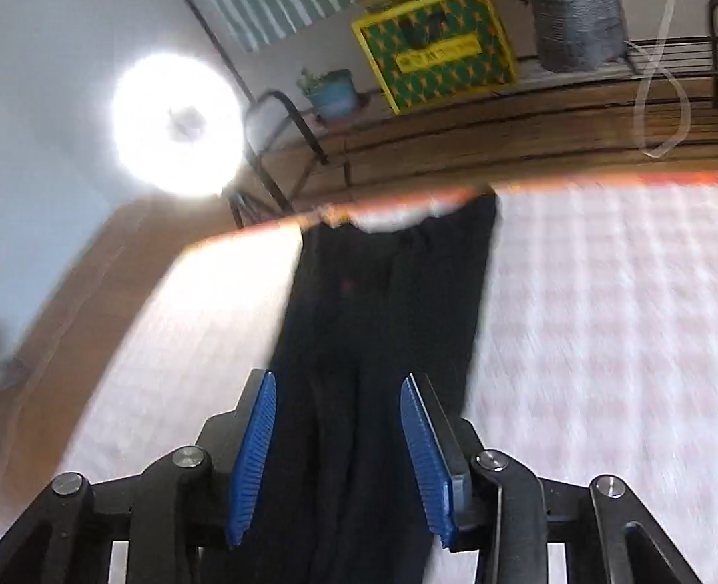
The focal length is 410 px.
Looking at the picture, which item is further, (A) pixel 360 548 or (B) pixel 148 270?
(B) pixel 148 270

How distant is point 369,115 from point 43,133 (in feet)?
7.968

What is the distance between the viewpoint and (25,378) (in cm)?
158.9

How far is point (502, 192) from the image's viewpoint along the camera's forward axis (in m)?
0.500

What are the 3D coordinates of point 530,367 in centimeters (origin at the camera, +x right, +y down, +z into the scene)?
(15.4, 6.8, 34.2)

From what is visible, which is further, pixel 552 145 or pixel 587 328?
pixel 552 145

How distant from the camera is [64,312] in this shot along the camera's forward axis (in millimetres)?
1845

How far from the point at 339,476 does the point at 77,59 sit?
2.455 meters

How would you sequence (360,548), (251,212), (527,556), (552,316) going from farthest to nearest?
(251,212)
(552,316)
(360,548)
(527,556)

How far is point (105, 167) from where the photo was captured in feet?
7.459

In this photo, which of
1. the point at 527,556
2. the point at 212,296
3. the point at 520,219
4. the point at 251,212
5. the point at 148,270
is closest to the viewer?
the point at 527,556

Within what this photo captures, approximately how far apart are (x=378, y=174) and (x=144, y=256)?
117.8 centimetres

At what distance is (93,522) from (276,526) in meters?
0.324

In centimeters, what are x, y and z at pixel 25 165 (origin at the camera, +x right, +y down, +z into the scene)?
(-217.5, -80.8, 194.3)

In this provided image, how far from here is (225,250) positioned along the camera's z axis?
0.747 metres

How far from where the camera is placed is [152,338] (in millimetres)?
678

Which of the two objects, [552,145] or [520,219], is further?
[552,145]

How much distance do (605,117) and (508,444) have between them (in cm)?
110.0

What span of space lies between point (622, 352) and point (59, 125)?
303.0 cm

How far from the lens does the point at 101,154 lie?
7.044 ft

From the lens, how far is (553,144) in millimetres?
1009

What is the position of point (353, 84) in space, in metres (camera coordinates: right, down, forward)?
(-0.009, -0.613, 1.110)

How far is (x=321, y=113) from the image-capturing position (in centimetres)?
114.2
